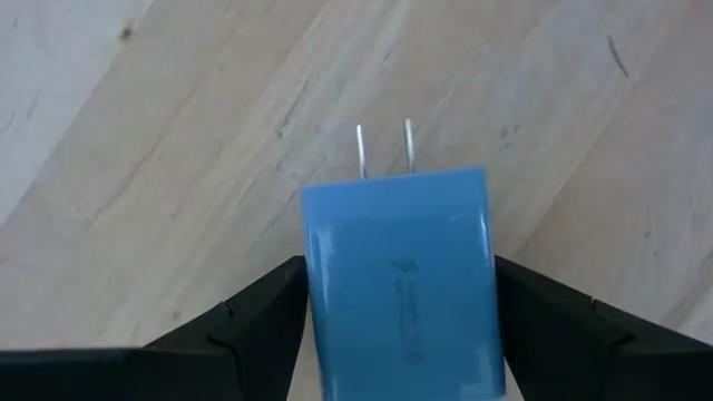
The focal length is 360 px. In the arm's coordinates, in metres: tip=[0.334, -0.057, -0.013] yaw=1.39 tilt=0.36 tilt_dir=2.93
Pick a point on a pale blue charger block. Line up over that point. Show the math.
Pale blue charger block: at (400, 280)
Where the gripper would land: (392, 267)
Error right in the picture ≈ -0.001 m
Error up in the picture ≈ 0.001 m
Picture right, in the arm's axes = (cos(yaw), sin(yaw)) = (cos(1.39), sin(1.39)) = (0.180, 0.984)
Picture up, in the arm's axes = (-sin(yaw), cos(yaw)) = (-0.984, 0.180)
Move = error right * picture right + error up * picture up = -0.001 * (0.180, 0.984) + 0.001 * (-0.984, 0.180) = (-0.001, -0.001) m
Target = tip + move = (0.334, -0.057) + (-0.001, -0.001) = (0.333, -0.058) m
Length of the move = sqrt((-0.001)^2 + (-0.001)^2) = 0.001 m
Lined up to begin with (within 0.02 m)? 0.001 < 0.02, so yes
